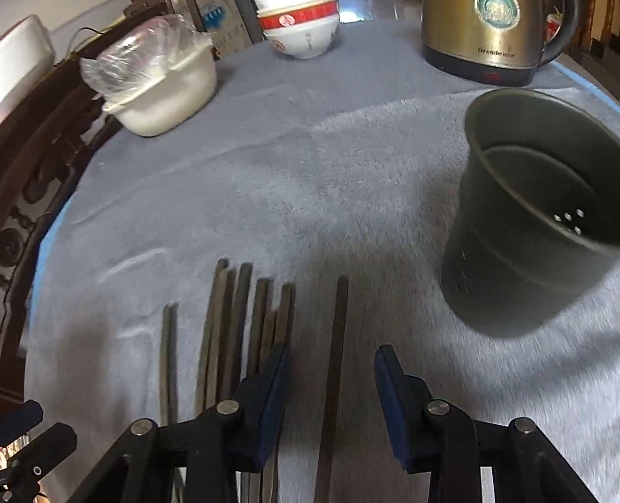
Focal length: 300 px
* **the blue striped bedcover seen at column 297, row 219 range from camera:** not in this picture
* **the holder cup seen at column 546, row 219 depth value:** 56 mm
